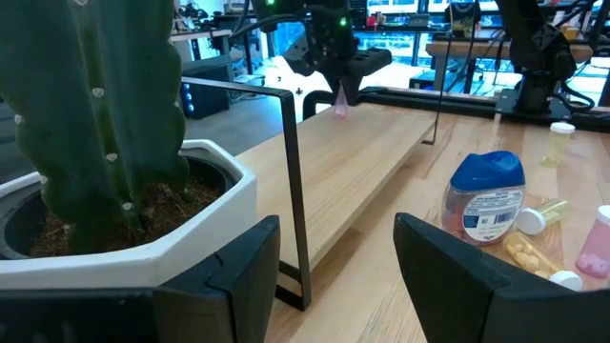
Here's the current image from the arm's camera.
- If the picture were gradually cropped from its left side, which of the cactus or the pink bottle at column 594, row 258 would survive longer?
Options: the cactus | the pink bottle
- the pink bottle
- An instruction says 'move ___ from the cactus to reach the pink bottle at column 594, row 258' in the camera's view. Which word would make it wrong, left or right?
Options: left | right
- left
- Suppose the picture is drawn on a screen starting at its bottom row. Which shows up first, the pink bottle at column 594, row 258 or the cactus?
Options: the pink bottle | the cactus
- the pink bottle
